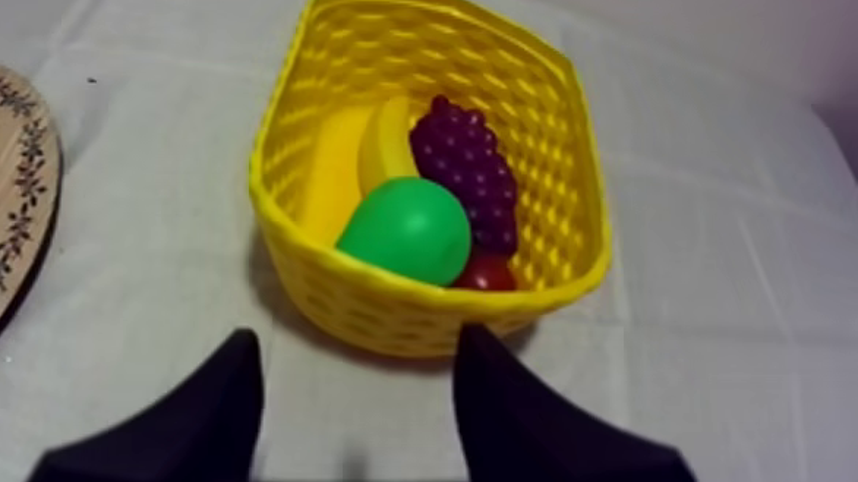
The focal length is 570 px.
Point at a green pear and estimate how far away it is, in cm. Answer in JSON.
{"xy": [406, 230], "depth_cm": 28.1}
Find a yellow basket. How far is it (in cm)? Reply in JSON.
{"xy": [357, 292], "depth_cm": 23.9}
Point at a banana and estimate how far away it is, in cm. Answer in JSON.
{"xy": [391, 142], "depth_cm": 36.8}
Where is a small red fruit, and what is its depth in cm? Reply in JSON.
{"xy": [489, 276], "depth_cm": 31.9}
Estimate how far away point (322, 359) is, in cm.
30.9
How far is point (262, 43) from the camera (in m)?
0.447
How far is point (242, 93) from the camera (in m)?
0.410
